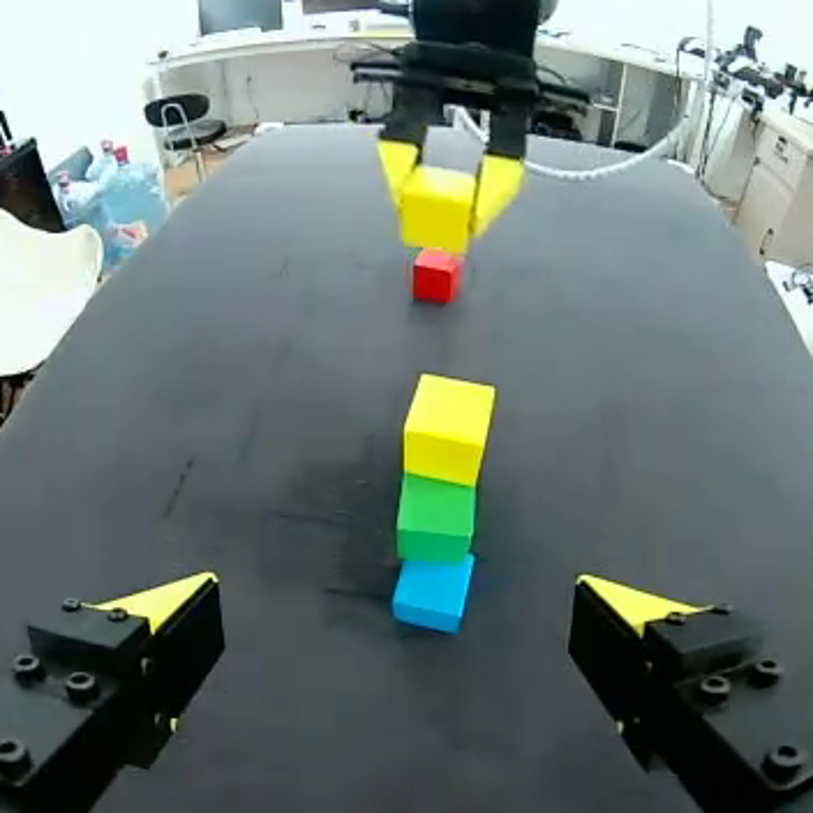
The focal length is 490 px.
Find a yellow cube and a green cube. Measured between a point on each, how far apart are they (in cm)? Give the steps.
Yellow cube: pixel (451, 412), depth ≈ 18.7 cm
Green cube: pixel (435, 509), depth ≈ 19.1 cm
Gap in the image plane ≈ 3.9 cm
Depth gap = 19.1 - 18.7 = 0.4 cm
Total distance = sqrt(gap in the image plane^2 + depth gap^2) = sqrt(3.9^2 + 0.4^2) = 3.9 cm
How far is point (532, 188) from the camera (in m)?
0.51
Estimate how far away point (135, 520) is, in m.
0.25
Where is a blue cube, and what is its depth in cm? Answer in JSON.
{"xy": [430, 592], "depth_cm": 19.6}
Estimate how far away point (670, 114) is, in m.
2.05
